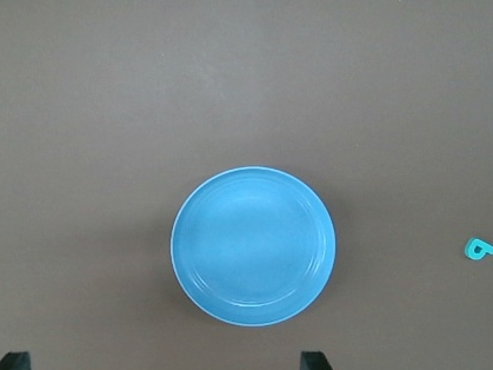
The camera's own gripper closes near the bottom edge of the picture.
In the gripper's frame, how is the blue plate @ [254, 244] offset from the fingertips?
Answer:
right 8 centimetres, down 4 centimetres, forward 40 centimetres
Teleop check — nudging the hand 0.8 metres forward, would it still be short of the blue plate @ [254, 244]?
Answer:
no
